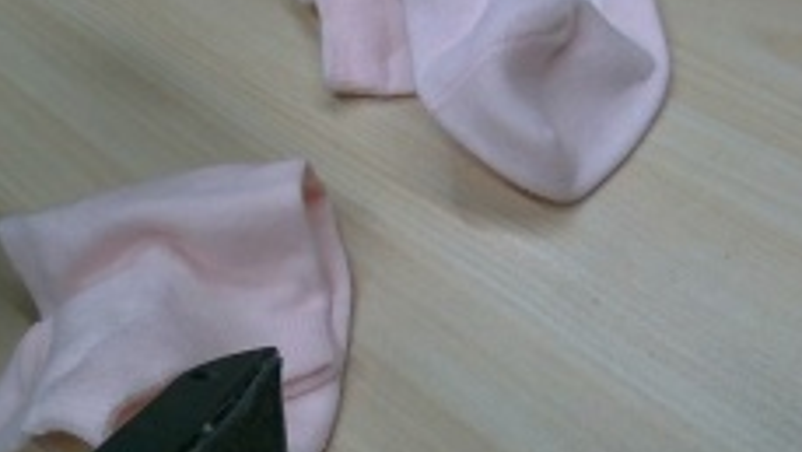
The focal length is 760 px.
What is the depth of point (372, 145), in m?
0.212
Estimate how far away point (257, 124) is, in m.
0.224
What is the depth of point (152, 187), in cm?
18.2
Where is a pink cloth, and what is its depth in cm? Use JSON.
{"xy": [183, 271], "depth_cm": 17.5}
